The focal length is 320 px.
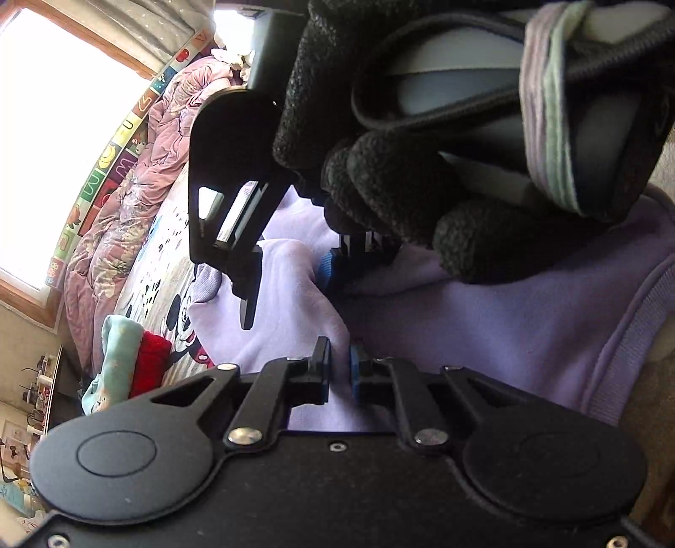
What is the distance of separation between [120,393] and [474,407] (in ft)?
1.592

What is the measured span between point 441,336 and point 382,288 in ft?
0.156

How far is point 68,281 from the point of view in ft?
3.778

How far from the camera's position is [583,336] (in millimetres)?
107

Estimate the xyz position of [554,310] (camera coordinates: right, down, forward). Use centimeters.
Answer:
(10.0, 1.8, 12.0)

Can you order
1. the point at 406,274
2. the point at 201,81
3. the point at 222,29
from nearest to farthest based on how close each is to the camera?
the point at 406,274 → the point at 222,29 → the point at 201,81

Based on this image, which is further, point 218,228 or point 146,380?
point 146,380

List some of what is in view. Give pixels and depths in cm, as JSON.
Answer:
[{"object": "pink quilt", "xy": [127, 219], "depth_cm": 116.8}, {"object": "lilac sweatshirt", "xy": [506, 321], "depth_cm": 13.5}]

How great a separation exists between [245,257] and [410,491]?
0.133m

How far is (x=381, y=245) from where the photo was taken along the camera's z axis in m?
0.175

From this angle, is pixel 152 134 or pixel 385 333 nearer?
pixel 385 333

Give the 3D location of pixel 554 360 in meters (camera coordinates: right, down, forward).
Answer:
(0.096, 0.040, 0.111)

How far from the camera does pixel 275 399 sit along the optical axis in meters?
0.075

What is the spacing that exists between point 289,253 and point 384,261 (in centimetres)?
6.7

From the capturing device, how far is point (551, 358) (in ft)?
0.368

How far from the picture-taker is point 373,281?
0.622ft

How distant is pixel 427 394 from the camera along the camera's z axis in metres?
0.077

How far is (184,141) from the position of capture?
121.2 cm
